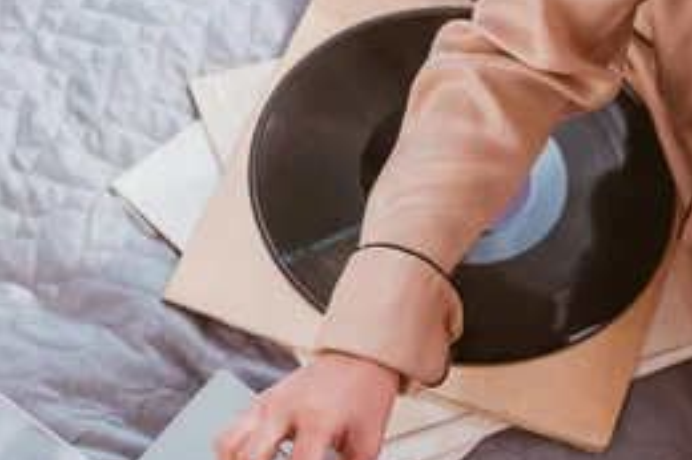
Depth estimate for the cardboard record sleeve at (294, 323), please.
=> 1.32 m
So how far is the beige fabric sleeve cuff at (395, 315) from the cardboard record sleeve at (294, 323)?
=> 0.18 m
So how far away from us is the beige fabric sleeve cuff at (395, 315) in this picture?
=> 1.16 m
